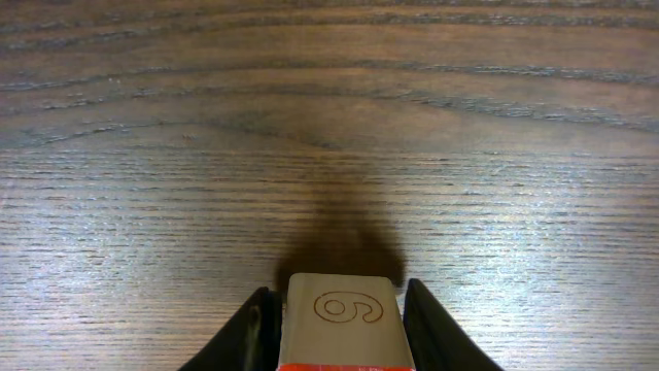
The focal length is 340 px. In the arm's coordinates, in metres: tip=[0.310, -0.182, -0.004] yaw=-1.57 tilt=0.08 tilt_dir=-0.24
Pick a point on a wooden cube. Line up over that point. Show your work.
Wooden cube: pixel (342, 315)
Going straight down, the gripper lands at: (326, 290)
Gap right in the image ≈ 0.004 m
Gap up in the image ≈ 0.008 m (measured in the arm's xy plane; from this camera angle, the point appears below the landing spot)
Image right, in the arm's axes = (cos(yaw), sin(yaw)) = (cos(-1.57), sin(-1.57)) = (0.001, -1.000)
Image up, in the arm's axes = (-sin(yaw), cos(yaw)) = (1.000, 0.001)
Move = gap right * image right + gap up * image up = 0.004 * (0.001, -1.000) + 0.008 * (1.000, 0.001) = (0.008, -0.004) m
Target = tip + move = (0.310, -0.182) + (0.008, -0.004) = (0.318, -0.186) m
Length of the move = sqrt(0.008^2 + (-0.004)^2) = 0.009 m
Lined up before the move (within 0.02 m)? 0.009 < 0.02, so yes
